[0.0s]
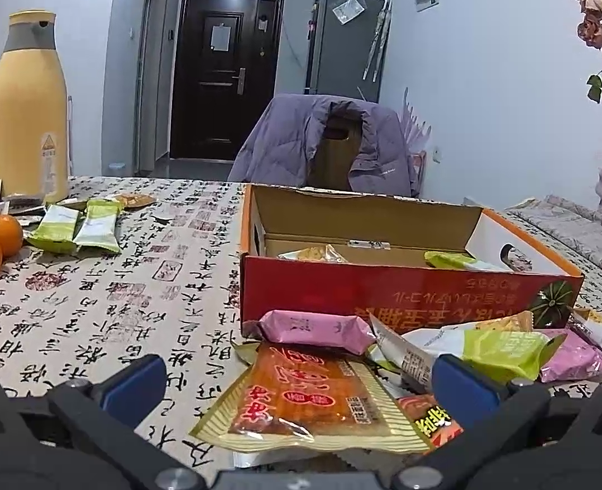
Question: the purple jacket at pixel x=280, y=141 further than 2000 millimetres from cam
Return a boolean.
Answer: False

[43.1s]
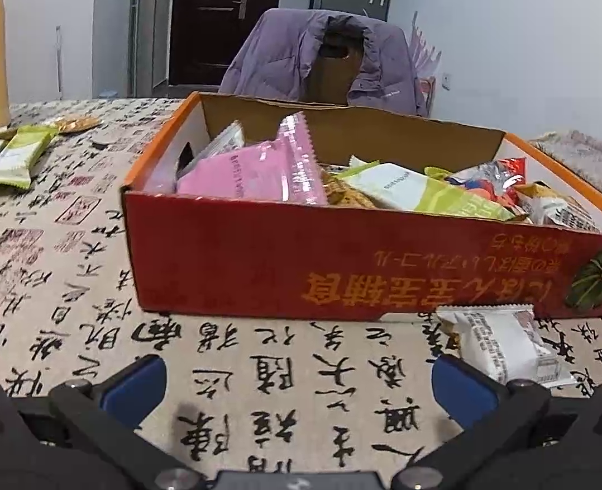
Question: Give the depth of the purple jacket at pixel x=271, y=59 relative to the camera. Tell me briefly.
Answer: 1109 millimetres, roughly.

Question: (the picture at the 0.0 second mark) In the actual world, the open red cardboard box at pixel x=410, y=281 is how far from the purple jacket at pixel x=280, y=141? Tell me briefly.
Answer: I get 1063 millimetres.

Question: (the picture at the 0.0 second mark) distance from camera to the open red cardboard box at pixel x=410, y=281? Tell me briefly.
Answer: That's 313 millimetres.

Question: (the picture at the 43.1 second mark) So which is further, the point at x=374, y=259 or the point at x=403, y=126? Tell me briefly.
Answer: Farther: the point at x=403, y=126

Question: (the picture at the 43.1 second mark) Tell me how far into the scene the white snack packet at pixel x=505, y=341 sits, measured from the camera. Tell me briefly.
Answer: The depth is 176 millimetres.

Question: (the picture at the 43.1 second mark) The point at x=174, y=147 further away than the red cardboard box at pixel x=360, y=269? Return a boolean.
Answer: True

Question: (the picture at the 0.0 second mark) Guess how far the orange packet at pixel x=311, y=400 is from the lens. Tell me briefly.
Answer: That's 185 millimetres.

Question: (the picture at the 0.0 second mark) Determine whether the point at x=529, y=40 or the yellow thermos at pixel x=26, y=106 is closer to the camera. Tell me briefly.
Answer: That would be the yellow thermos at pixel x=26, y=106.

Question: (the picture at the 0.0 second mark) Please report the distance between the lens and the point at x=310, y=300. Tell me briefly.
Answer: Roughly 311 millimetres.

